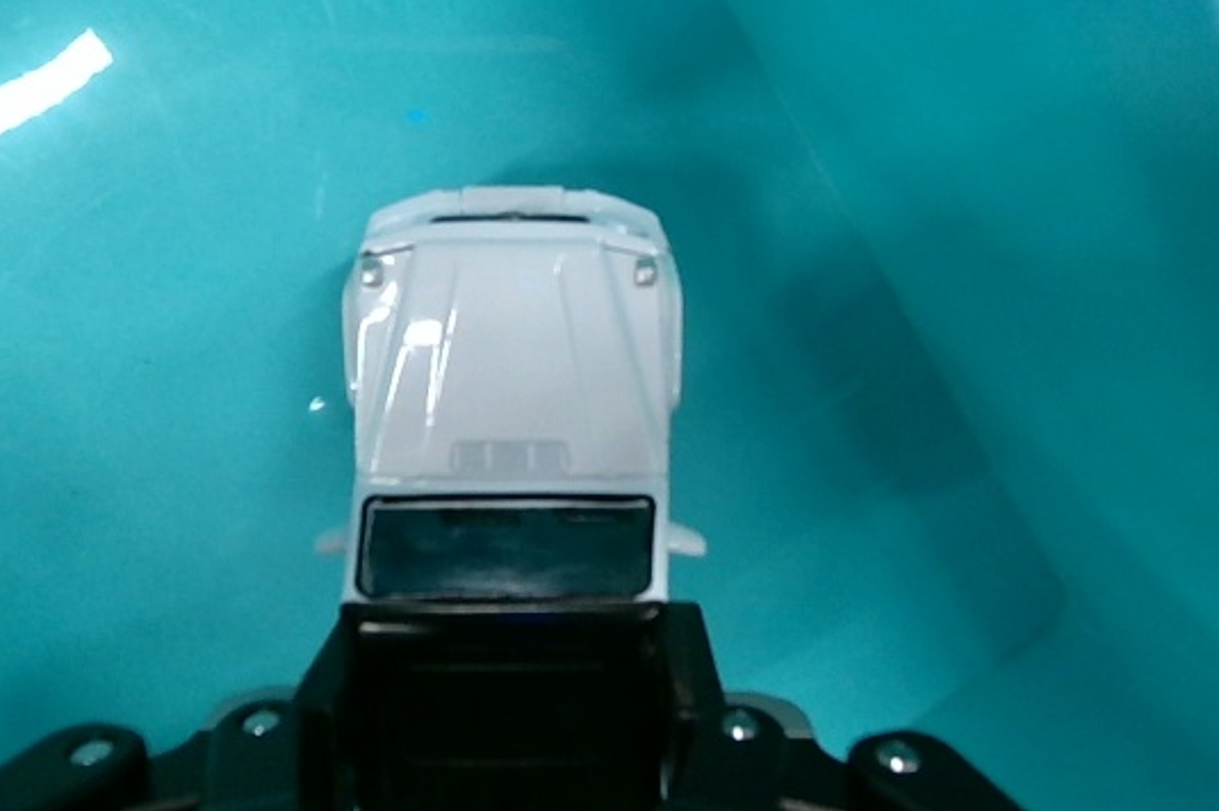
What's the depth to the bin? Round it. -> 12cm
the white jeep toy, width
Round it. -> 5cm
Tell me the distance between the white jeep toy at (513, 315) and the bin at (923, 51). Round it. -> 7cm
